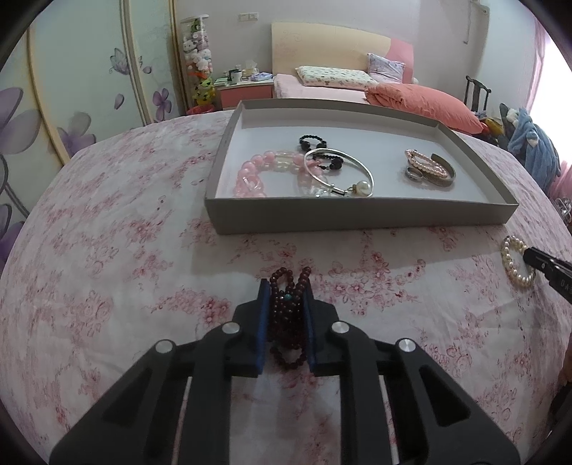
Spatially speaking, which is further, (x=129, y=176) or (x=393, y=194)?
(x=129, y=176)

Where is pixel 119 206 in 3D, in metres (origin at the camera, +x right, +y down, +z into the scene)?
(-0.170, -0.027, 0.177)

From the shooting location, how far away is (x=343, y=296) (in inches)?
4.99

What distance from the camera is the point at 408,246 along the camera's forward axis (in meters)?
0.15

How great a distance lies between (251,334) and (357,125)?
0.30 meters

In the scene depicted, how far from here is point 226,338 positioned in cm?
7.1

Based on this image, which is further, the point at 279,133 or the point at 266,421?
the point at 279,133

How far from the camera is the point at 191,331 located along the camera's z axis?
0.11 meters

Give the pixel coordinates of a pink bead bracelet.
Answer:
[256, 172]

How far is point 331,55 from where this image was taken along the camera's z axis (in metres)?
1.53

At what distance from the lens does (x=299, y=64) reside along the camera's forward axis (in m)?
1.60

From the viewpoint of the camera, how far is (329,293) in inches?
5.05

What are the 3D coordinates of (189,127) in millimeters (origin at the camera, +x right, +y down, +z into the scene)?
(-146, -161, 284)

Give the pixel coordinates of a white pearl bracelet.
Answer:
(511, 266)

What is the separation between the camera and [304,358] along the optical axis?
103 mm

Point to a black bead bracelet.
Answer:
[313, 142]

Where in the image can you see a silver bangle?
[340,168]

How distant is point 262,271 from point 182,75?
87.93 inches

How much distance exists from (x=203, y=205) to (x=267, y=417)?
161 mm

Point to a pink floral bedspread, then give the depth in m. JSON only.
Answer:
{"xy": [125, 250], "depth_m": 0.144}

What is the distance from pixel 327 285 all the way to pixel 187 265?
0.09m

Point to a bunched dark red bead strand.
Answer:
(288, 315)

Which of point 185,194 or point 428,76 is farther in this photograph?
point 428,76
